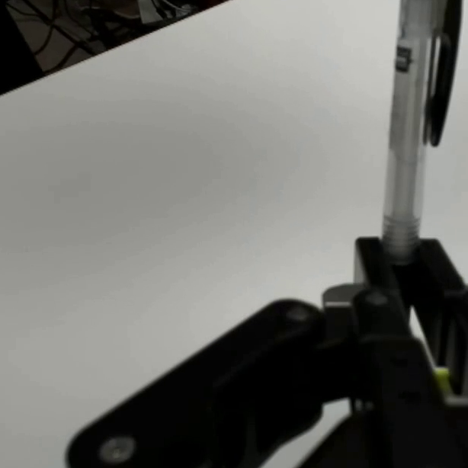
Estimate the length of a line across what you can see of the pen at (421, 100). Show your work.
Physical size ≈ 1.5 cm
Opposite edges: (392, 97), (447, 103)
Apparent size = √((447 - 392)² + (103 - 97)²) = 55 px
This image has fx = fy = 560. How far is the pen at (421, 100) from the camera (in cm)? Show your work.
Distance = focal length × physical size / apparent size = 560 × 1.5 / 55 = 15.3 cm
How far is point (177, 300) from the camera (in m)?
0.313
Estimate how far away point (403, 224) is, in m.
0.157
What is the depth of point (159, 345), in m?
0.301
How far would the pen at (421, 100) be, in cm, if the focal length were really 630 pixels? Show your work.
Distance = focal length × physical size / apparent size = 630 × 1.5 / 55 = 17.2 cm
